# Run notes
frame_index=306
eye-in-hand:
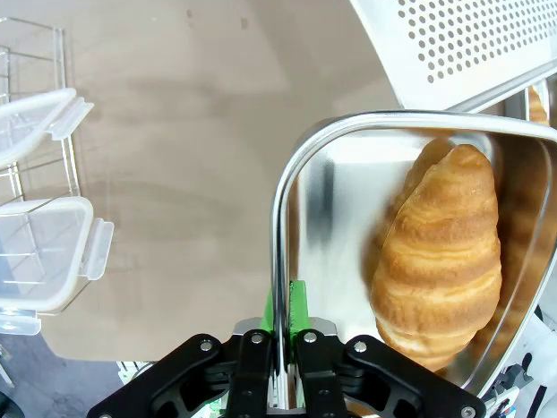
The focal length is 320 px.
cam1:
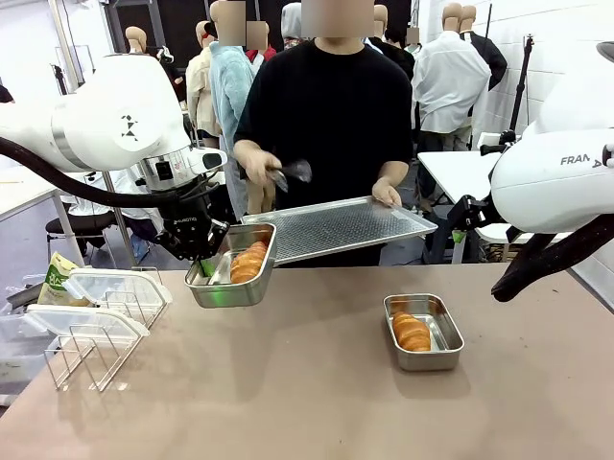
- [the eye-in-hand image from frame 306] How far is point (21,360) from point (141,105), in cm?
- About 202.3 cm.
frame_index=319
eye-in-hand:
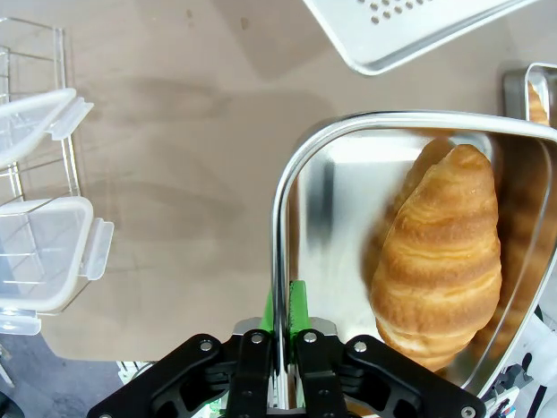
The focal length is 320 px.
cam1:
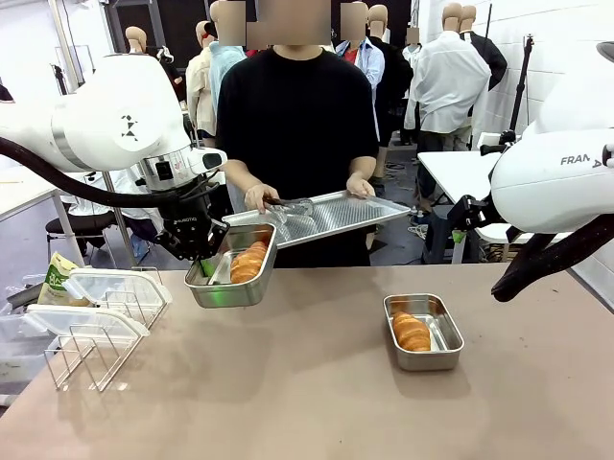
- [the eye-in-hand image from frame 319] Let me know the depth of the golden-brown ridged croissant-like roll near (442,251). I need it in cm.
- Close to 15.0 cm.
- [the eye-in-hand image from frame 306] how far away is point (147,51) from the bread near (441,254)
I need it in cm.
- I'd say 32.3 cm.
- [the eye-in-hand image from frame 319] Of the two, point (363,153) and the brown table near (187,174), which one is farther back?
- The brown table near (187,174), by depth.
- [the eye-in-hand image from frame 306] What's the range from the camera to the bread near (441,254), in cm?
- 14.4 cm, roughly.
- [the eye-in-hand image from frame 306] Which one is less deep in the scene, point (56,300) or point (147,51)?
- Point (56,300), it seems.
